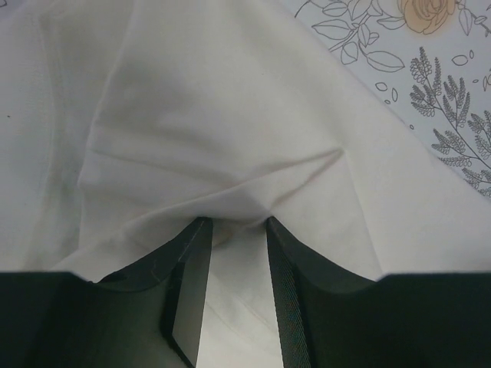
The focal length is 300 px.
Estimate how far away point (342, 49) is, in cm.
13.4
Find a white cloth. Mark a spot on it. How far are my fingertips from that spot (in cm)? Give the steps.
Where the fingertips would meet: at (236, 223), depth ≈ 14.9 cm
White cloth: at (227, 122), depth ≈ 13.2 cm
Forward = object depth − fingertip depth = 13.2 − 14.9 = -1.7 cm
Right of the fingertips ≈ -0.4 cm
Down from the fingertips ≈ -4.6 cm
Total distance = √(forward² + right² + down²) = √((-1.7)² + (-0.4)² + (-4.6)²) = 4.9 cm
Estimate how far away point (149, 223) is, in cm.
14.4
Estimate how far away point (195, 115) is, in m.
0.128
